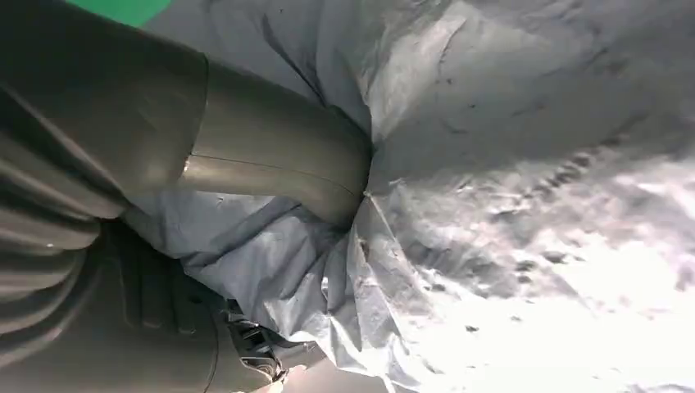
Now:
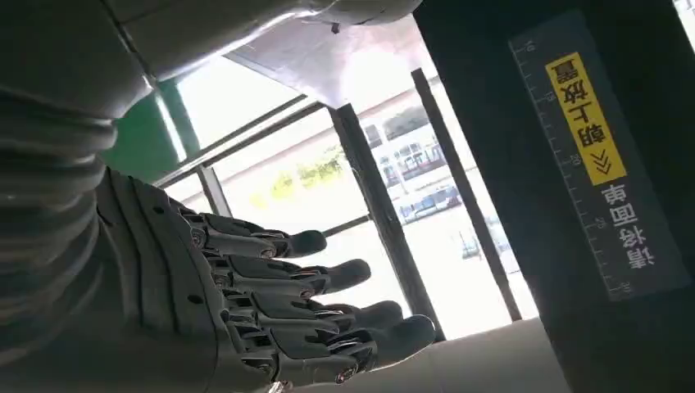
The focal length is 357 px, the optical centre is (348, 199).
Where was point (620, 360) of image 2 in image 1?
out of view
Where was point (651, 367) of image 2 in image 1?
out of view
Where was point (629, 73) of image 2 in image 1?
out of view
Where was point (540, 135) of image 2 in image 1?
out of view
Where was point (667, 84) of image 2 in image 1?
out of view
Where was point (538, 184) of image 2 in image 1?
out of view
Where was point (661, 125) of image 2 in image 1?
out of view
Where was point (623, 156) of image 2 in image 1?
out of view
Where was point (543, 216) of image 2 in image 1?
out of view
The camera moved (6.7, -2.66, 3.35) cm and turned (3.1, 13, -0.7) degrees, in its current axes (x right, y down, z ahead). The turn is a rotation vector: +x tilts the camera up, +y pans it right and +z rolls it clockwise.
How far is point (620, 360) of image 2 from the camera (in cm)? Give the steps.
In image 1: out of view, so can't triangulate
Estimated depth ~ 26.1 cm
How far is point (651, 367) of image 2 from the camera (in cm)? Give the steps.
In image 1: out of view, so can't triangulate
Estimated depth ~ 25.5 cm
